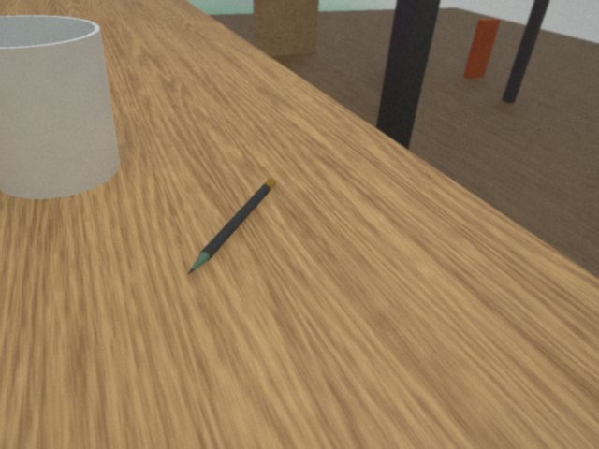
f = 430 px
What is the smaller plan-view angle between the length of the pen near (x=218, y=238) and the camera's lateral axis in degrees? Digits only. 69
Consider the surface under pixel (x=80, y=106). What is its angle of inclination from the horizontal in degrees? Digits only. 87
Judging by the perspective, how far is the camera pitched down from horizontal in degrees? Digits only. 35
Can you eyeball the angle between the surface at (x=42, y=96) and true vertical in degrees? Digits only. 3
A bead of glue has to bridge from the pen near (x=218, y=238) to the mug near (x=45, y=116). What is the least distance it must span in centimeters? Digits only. 11.1
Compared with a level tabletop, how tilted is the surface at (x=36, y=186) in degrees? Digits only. 86
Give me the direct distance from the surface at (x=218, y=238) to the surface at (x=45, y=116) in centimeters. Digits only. 13.4
